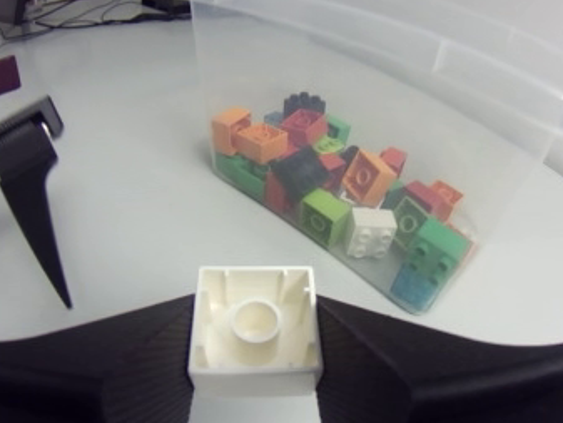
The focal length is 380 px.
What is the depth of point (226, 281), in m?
0.103
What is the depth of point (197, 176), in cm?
34.7
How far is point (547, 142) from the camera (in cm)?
12.2
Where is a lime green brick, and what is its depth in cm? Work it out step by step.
Pixel: (326, 211)
Endpoints: (300, 203), (345, 230)
Size in pixels = sqrt((345 - 300)^2 + (230 - 203)^2) = 52 px
Physical size ≈ 3.8 cm
Depth = focal length * physical size / size in pixels = 380 * 3.8 / 52 = 27.8 cm
